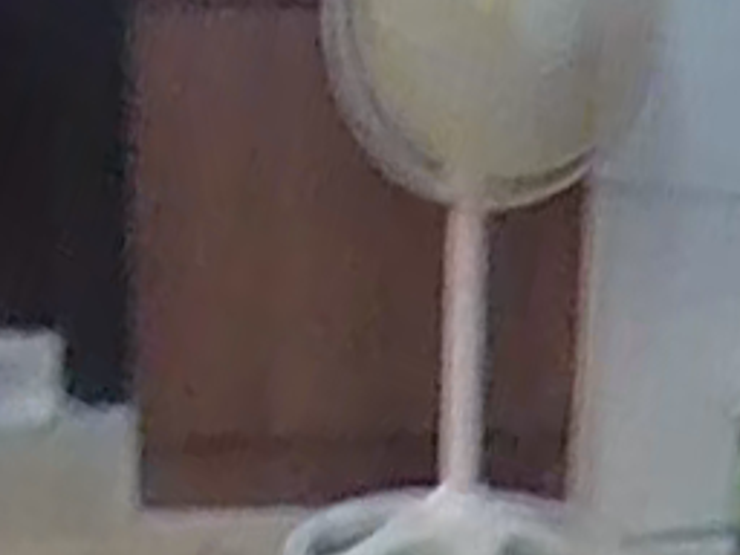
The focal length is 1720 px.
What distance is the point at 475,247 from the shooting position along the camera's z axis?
1.975 m

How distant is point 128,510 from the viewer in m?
2.158

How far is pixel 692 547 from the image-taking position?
7.228 ft

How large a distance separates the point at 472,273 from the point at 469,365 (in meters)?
0.147

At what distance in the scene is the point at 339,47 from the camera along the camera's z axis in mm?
1819

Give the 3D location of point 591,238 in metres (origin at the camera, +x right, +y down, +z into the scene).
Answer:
(0.285, -0.050, 2.210)

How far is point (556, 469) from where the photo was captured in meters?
2.559

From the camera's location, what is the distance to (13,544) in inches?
82.66

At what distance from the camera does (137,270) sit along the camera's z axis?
8.221 feet

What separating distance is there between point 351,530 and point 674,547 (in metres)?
0.437

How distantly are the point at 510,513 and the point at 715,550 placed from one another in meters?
0.291

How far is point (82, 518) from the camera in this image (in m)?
2.143

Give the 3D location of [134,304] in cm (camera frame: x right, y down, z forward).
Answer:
(-34.1, 4.0, 253.0)

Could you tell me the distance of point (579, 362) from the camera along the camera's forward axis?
7.905ft

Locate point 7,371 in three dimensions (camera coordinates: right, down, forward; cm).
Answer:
(-52.9, 13.7, 256.0)
